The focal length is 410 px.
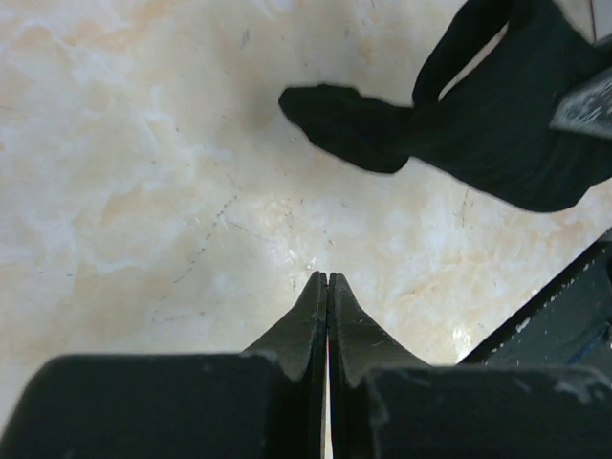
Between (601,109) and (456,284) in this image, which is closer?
(601,109)

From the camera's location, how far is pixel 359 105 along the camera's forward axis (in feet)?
0.494

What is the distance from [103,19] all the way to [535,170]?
0.186 metres

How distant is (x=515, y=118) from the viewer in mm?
138

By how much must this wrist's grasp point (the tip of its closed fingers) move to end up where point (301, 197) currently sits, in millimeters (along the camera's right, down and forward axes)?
(-10, -36, 69)

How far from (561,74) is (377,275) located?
13.9cm

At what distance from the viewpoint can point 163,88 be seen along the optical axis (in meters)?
0.185

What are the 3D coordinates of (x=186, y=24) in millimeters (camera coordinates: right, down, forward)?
(-54, -93, 190)

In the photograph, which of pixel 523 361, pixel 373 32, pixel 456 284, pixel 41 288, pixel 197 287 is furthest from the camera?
pixel 523 361

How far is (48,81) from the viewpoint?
166mm

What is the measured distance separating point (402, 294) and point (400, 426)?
226 millimetres

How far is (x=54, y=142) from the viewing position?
0.549 feet

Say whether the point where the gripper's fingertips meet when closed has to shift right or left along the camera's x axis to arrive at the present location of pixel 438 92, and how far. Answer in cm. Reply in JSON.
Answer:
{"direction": "right", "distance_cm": 3.7}

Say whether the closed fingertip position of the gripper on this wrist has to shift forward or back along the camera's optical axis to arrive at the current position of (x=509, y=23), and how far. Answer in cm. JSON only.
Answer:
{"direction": "back", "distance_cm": 2.3}

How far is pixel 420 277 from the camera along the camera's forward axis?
0.256 m

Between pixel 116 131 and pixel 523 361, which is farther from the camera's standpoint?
pixel 523 361

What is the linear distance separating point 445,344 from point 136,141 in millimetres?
218

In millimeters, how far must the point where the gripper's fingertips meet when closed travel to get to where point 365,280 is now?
93

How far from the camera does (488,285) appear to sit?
286 mm

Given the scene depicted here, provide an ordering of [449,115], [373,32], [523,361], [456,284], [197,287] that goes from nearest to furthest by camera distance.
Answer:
[449,115], [197,287], [373,32], [456,284], [523,361]

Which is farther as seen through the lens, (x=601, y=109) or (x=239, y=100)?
(x=239, y=100)

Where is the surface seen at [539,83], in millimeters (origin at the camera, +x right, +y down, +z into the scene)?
(80, -50, 136)

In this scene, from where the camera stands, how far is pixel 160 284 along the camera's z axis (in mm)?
186

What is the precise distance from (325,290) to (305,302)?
0.015 m

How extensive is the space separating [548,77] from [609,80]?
0.023 metres

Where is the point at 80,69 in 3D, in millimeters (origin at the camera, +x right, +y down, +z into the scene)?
(-91, -65, 171)

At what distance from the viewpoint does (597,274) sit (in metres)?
0.349
